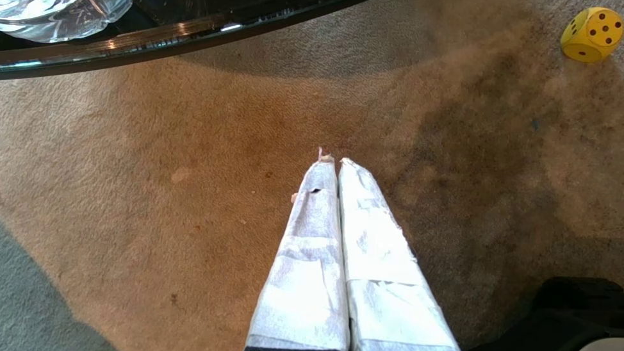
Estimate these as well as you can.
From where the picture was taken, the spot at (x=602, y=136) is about sixty centimetres away.
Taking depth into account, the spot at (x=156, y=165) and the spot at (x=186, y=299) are twenty centimetres apart.
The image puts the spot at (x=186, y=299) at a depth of fifty-eight centimetres.
